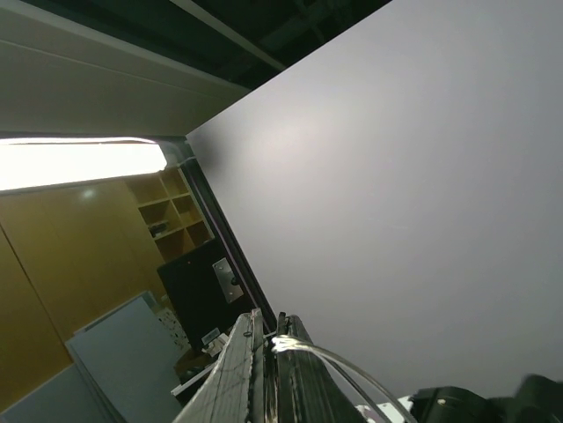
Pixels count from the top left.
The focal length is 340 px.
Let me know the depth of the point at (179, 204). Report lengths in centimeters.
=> roughly 526.8 centimeters
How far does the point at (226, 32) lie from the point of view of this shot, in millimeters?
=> roughly 2561 millimeters
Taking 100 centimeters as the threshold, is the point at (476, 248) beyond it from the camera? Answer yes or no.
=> no
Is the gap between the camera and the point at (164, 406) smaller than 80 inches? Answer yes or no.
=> no
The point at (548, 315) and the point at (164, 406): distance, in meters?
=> roughly 3.567 meters
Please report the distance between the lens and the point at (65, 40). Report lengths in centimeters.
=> roughly 192.7 centimeters
